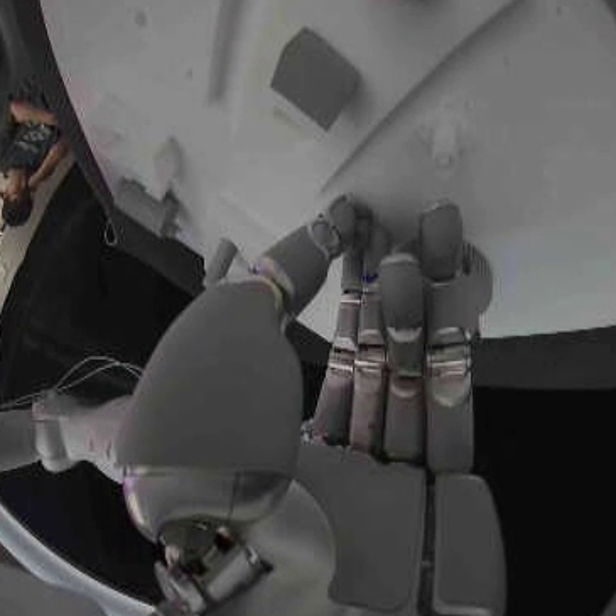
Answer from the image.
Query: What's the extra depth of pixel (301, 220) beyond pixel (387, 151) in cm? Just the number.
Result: 6.1
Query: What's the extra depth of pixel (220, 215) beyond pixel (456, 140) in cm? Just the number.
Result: 9.0
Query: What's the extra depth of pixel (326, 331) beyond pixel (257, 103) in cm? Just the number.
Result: 26.2
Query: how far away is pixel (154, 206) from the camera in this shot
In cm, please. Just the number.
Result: 17.4
